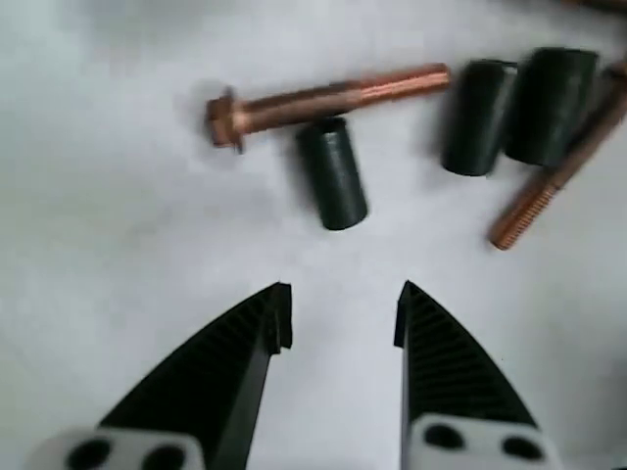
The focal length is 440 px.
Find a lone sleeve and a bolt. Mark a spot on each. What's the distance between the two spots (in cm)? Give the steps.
Lone sleeve: at (333, 174), depth ≈ 14.3 cm
Bolt: at (323, 99), depth ≈ 13.4 cm
Offset across the image ≈ 2.2 cm
Depth offset = 14.3 − 13.4 = 0.9 cm
Straight-line distance = √(offset across the image² + depth offset²) = √(2.2² + 0.9²) = 2.4 cm
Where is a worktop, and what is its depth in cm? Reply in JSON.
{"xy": [117, 225], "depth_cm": 16.7}
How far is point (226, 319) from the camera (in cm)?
11.5
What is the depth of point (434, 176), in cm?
16.1
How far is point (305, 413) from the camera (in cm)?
21.8
